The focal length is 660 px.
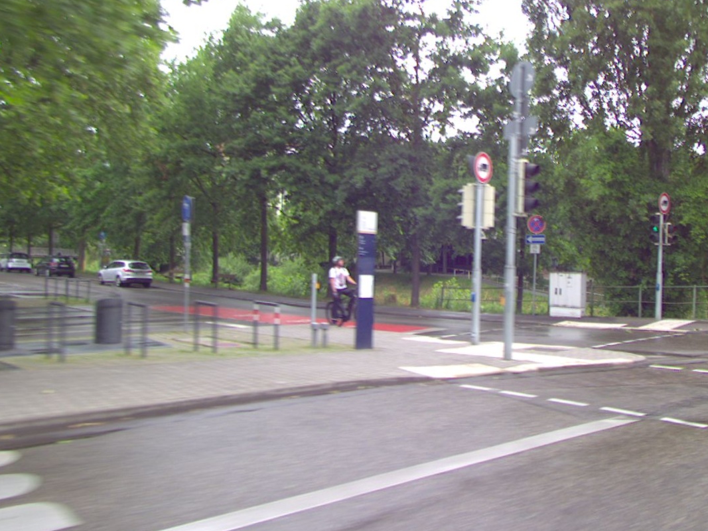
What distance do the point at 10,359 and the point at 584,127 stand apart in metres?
15.9

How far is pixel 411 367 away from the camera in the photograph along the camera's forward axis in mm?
9642

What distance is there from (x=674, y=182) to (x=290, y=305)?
1545cm

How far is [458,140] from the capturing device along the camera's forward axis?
24462 millimetres

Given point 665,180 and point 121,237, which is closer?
point 665,180

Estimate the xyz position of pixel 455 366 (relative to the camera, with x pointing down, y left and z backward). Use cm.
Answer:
(146, -154, -981)

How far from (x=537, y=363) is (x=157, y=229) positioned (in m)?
25.7

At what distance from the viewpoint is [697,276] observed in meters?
19.9

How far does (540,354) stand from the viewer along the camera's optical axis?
1116 cm

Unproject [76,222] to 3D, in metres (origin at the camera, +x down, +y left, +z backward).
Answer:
(-2.86, 18.79, -46.73)

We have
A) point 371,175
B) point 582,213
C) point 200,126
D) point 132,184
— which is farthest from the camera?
point 132,184

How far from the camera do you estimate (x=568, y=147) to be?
22407 millimetres

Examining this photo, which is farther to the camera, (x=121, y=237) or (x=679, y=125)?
(x=121, y=237)

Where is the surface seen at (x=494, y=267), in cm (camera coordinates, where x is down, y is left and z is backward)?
(6, -498, -2298)

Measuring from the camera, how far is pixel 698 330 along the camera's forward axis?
16.0 meters

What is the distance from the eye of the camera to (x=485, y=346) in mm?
12508

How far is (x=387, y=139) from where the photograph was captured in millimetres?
29370

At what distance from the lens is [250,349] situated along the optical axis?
12.4m

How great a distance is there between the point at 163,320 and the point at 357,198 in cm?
1046

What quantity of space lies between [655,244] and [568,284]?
293 centimetres

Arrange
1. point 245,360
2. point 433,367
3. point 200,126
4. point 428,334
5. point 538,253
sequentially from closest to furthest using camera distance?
point 433,367 → point 245,360 → point 428,334 → point 538,253 → point 200,126

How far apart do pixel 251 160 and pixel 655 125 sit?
52.5 ft
